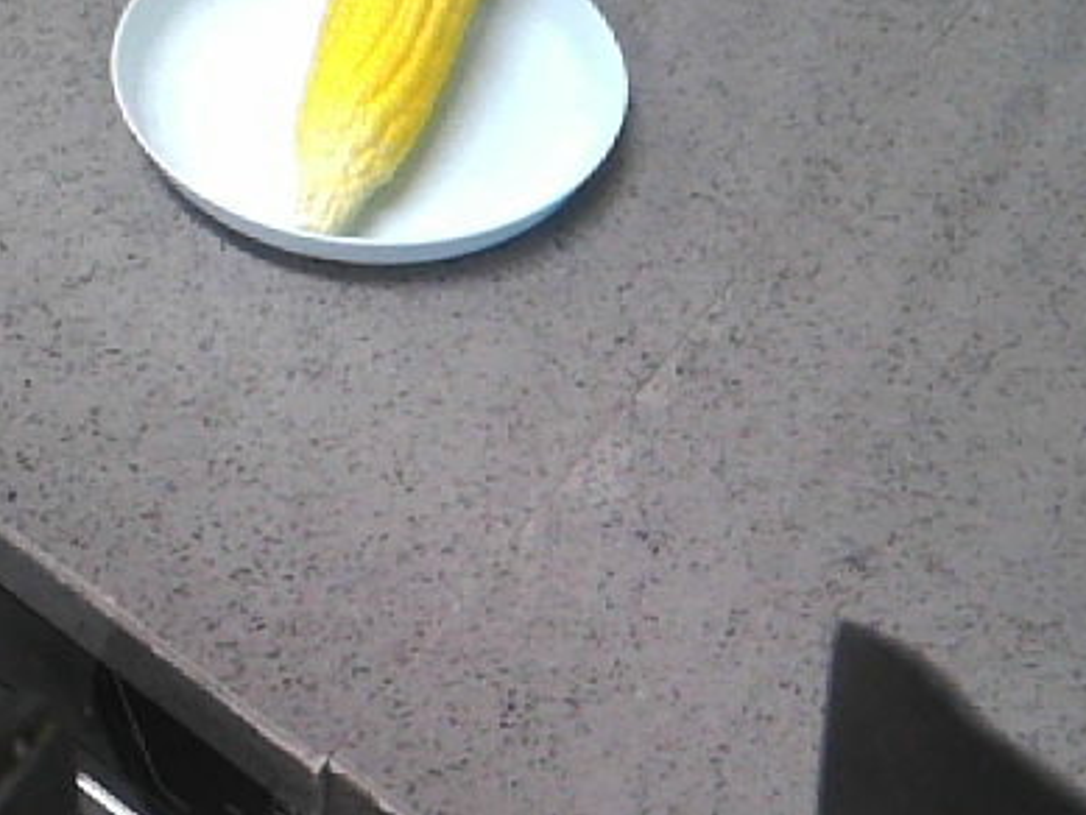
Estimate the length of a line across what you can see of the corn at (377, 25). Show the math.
True span: about 4.8 cm
Edges: (327, 6), (457, 57)
Apparent span = sqrt((457 - 327)^2 + (57 - 6)^2) = 140 px
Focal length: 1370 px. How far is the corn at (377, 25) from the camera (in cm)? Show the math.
Distance from the camera = focal length * true span / apparent span = 1370 * 4.8 / 140 = 47.0 cm
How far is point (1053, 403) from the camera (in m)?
0.448
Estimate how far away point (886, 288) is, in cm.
47.3
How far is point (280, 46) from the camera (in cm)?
51.6
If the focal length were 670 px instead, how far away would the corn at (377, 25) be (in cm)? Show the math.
Distance from the camera = focal length * true span / apparent span = 670 * 4.8 / 140 = 23.0 cm
